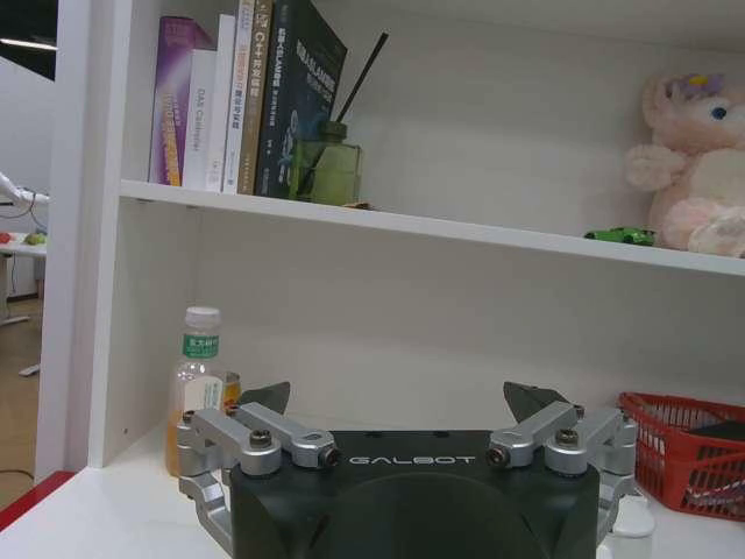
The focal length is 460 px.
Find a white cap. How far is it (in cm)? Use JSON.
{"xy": [200, 317], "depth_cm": 54.6}
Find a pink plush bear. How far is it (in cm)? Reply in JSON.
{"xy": [692, 163], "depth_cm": 63.6}
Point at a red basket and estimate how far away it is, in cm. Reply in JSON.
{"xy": [694, 472], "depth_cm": 60.6}
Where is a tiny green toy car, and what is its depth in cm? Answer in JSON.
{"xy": [630, 235], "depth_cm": 55.7}
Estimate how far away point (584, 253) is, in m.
0.508
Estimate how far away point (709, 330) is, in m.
0.757
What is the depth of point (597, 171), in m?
0.734
